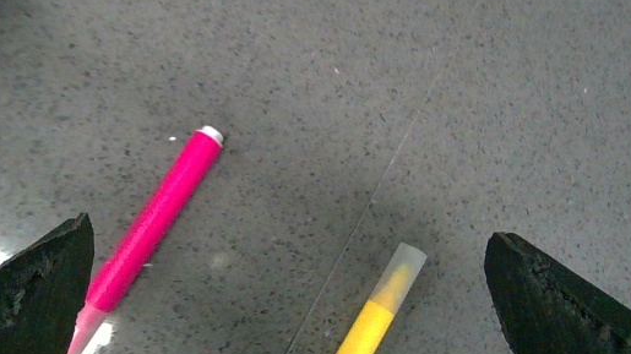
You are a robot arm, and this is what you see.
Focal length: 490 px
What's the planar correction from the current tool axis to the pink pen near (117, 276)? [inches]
left: 2.6, then down: 3.6
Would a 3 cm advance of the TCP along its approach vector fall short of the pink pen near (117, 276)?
yes
